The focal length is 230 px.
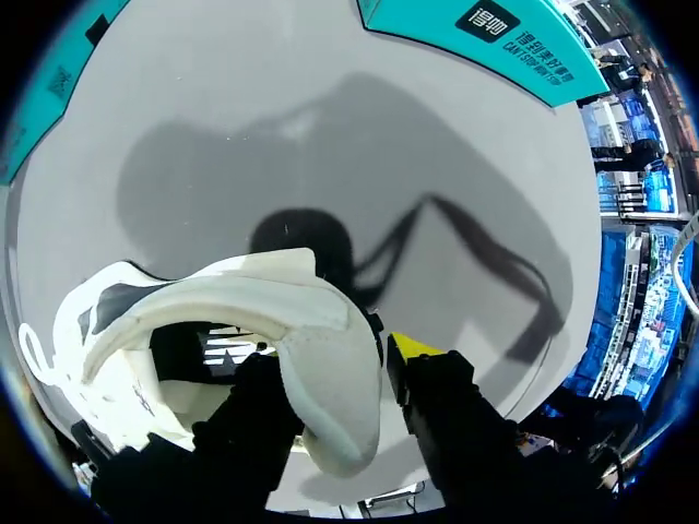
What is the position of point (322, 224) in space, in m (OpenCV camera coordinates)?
(-0.022, -0.019, 0.158)

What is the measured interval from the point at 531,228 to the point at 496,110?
0.485 ft

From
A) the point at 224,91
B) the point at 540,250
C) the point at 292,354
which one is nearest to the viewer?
the point at 292,354

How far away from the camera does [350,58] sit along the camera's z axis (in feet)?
0.49

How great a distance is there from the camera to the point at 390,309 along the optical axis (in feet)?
0.58

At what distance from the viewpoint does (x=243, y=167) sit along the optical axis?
140 mm

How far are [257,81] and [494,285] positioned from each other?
0.943 feet

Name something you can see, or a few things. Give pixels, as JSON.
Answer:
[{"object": "sneaker", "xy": [316, 328]}, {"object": "teal box", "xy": [482, 33]}]

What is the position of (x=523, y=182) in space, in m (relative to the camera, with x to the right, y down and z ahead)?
(0.200, -0.081, 0.213)

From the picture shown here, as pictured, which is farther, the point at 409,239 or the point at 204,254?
the point at 409,239

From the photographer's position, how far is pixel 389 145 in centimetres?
16.6

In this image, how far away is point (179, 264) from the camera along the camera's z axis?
13.2cm

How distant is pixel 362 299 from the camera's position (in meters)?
0.17

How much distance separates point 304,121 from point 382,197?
3.23 inches

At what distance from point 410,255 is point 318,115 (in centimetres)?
12.9

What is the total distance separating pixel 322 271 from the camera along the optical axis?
0.527 feet

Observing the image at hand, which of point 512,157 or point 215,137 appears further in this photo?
point 512,157

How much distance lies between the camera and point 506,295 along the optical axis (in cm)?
21.4
